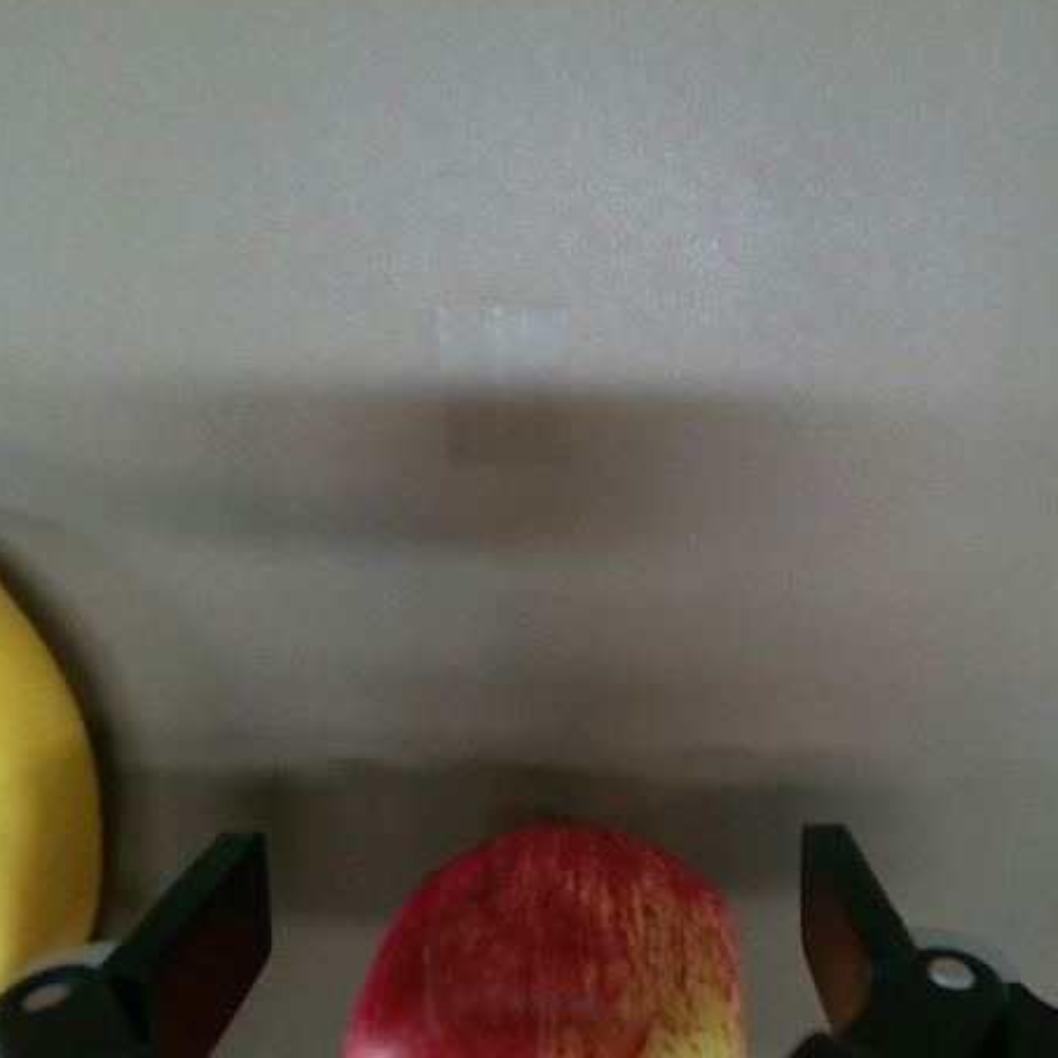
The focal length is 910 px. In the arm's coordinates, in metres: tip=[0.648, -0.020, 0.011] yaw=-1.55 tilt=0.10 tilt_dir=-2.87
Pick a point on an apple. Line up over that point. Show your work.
Apple: at (560, 939)
Spot straight below the gripper: (540, 849)
Gap right in the image ~ 0.003 m
Gap up in the image ~ -0.007 m
Image right, in the arm's axes = (cos(yaw), sin(yaw)) = (cos(-1.55), sin(-1.55)) = (0.021, -1.000)
Image up, in the arm's axes = (-sin(yaw), cos(yaw)) = (1.000, 0.021)
Move = gap right * image right + gap up * image up = 0.003 * (0.021, -1.000) + (-0.007) * (1.000, 0.021) = (-0.007, -0.003) m
Goal = tip + move = (0.648, -0.020) + (-0.007, -0.003) = (0.641, -0.023) m
Distance to move = sqrt((-0.007)**2 + (-0.003)**2) = 0.008 m
Lined up before the move (within 0.02 m)? 0.008 < 0.02, so yes
